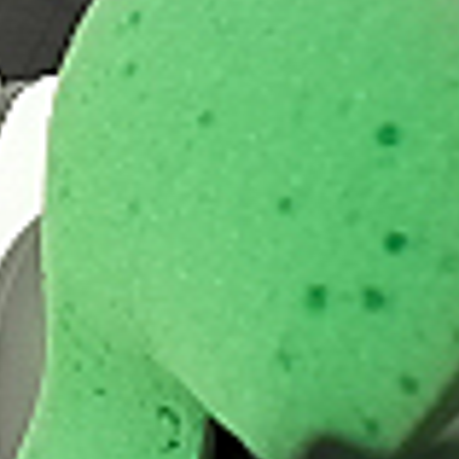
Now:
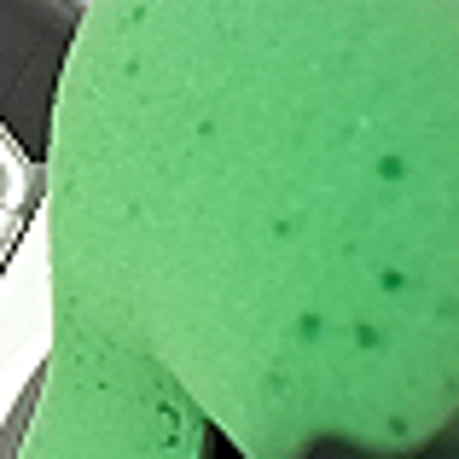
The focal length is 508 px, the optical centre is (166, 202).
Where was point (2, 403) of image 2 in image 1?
out of view
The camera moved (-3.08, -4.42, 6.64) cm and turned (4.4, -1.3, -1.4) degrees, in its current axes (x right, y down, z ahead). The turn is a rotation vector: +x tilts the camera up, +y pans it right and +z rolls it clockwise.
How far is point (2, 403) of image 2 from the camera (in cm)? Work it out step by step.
Same point in image 1: out of view, so can't triangulate
Estimated depth ~ 32.7 cm
